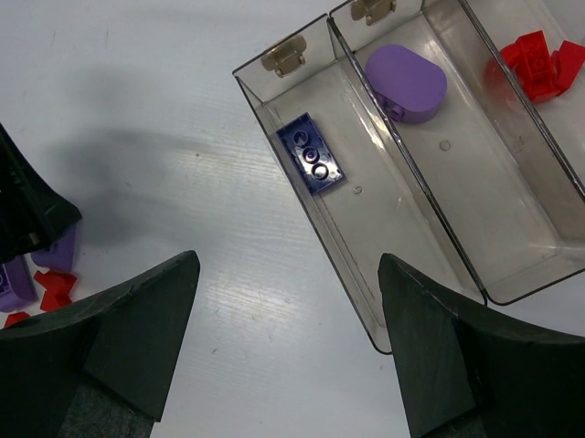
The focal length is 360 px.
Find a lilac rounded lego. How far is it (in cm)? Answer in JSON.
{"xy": [406, 82], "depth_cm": 26.2}
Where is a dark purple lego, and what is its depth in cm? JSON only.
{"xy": [313, 153], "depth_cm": 29.8}
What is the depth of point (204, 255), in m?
0.33
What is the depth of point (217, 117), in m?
0.33
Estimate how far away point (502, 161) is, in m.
0.28
